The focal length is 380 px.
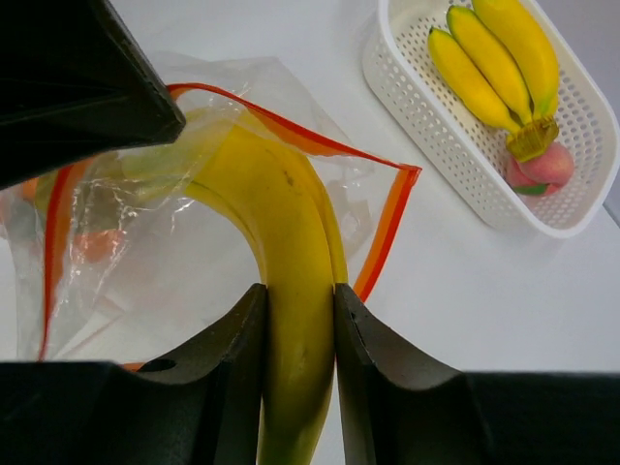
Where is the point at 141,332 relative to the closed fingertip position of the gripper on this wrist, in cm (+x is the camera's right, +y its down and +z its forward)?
(-14.2, 6.4, 17.8)

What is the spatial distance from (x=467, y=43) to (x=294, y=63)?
0.208 meters

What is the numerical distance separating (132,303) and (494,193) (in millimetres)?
388

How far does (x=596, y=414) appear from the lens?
0.032m

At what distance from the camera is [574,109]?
1.688ft

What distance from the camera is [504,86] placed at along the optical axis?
0.461 metres

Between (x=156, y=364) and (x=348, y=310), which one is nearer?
(x=156, y=364)

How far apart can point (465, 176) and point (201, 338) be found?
41.7cm

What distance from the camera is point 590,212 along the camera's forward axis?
443 mm

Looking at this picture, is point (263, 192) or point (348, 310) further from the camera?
point (263, 192)

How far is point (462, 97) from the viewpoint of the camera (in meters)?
0.484

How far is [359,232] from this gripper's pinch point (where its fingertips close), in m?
0.280

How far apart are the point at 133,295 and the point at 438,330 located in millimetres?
328

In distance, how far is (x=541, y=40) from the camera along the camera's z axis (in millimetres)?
430

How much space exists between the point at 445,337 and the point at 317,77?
335 millimetres

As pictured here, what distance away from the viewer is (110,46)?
91mm

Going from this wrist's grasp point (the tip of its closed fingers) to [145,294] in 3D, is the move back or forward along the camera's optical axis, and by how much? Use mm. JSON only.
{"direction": "forward", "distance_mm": 184}

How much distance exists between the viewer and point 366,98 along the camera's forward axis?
454mm

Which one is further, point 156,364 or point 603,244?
point 603,244

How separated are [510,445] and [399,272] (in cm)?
41.2

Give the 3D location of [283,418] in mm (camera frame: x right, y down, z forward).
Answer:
(-8, 58, 119)

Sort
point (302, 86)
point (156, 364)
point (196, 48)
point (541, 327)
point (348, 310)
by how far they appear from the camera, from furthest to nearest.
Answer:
point (541, 327) → point (302, 86) → point (196, 48) → point (348, 310) → point (156, 364)

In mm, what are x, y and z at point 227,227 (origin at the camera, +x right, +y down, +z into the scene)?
(-81, -8, 372)

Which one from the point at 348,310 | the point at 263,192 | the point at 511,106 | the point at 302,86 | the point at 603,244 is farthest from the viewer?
the point at 603,244

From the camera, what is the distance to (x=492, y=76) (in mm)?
465

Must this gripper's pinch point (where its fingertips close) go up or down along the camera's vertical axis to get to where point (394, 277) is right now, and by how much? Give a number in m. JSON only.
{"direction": "down", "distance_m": 0.027}

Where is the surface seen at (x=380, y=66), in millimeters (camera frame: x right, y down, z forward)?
(76, -184, 409)
